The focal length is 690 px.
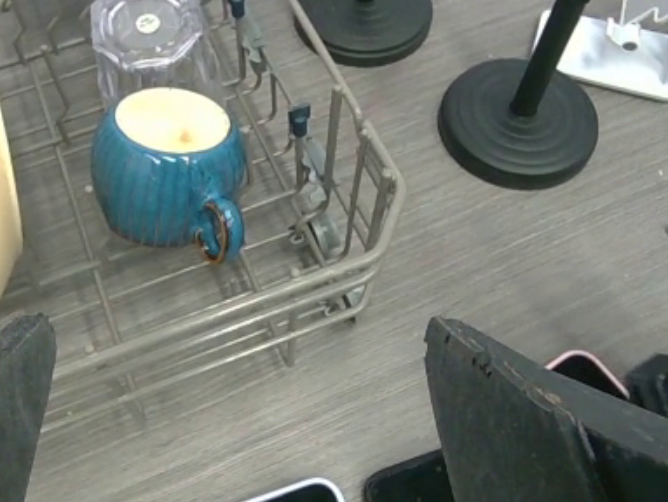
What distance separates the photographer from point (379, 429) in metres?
0.407

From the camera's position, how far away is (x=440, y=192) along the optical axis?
1.604 ft

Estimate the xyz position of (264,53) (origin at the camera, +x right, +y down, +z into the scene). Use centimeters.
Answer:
(-4.6, -12.9, 44.2)

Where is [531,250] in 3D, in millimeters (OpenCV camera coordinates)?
(129, -1, 472)

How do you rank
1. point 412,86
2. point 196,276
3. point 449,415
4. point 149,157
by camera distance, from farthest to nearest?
point 412,86 → point 196,276 → point 149,157 → point 449,415

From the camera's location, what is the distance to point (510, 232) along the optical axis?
0.477 m

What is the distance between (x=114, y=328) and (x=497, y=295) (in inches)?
9.57

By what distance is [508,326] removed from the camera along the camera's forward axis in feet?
1.458

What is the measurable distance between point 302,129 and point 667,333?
0.263m

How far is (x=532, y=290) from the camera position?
0.458 meters

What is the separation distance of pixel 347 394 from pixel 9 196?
0.225m

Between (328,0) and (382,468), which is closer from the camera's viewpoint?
(382,468)

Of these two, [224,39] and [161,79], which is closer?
[161,79]

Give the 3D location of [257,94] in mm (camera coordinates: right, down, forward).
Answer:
(-60, -120, 524)

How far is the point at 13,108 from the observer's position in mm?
492

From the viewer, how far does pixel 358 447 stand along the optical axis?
0.401m

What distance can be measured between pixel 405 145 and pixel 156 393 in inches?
9.78

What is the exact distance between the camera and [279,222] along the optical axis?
0.468m

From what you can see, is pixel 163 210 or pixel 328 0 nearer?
pixel 163 210

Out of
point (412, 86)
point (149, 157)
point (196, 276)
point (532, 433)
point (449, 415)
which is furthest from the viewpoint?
point (412, 86)

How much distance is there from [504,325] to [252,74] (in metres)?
0.269

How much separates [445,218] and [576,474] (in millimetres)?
399

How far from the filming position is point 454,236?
1.553 ft
